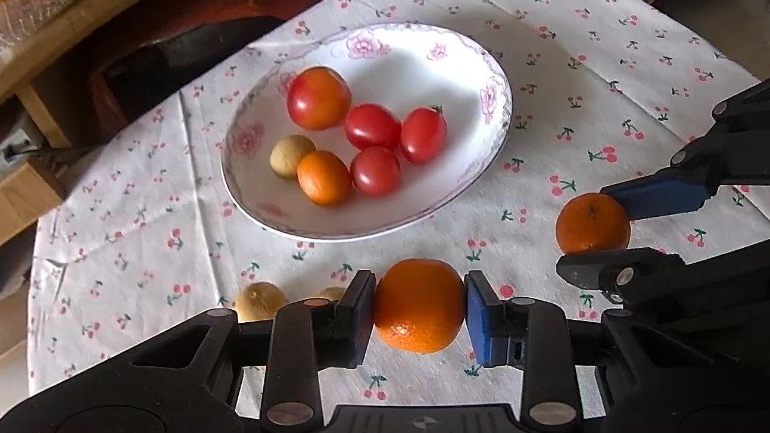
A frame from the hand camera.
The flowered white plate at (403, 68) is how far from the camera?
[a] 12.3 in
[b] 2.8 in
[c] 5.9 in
a
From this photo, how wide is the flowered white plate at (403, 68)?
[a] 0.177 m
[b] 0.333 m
a
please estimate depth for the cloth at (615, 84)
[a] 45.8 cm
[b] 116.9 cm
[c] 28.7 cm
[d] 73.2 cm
c
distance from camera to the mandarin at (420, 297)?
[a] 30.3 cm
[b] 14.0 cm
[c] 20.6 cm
b
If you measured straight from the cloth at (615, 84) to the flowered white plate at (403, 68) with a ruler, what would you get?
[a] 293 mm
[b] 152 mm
b
